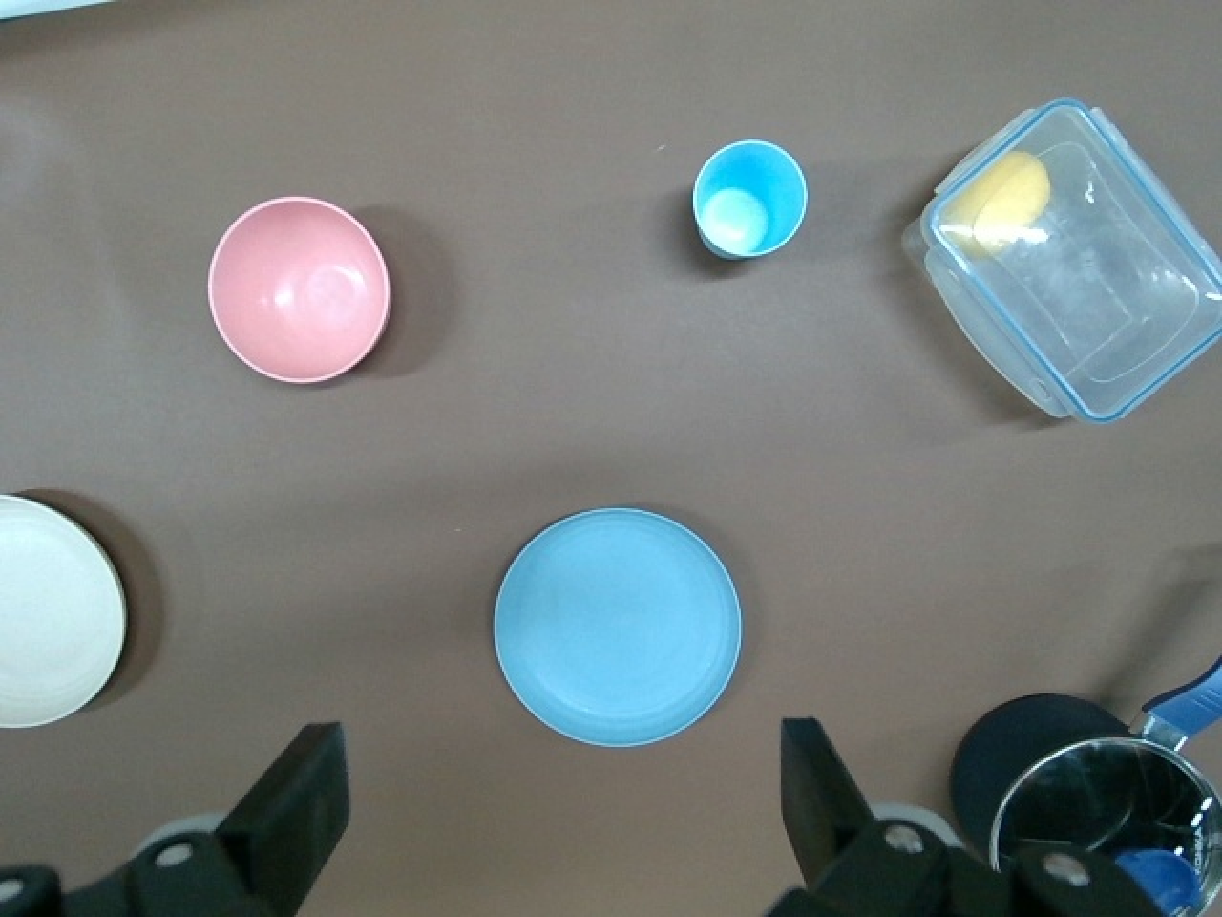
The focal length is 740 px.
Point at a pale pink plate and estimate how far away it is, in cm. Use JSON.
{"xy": [298, 281], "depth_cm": 58.6}
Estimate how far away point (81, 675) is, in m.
0.619
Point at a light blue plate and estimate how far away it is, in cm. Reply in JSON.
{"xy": [617, 631], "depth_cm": 61.6}
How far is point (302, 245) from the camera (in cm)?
57.7
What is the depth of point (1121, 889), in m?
0.092
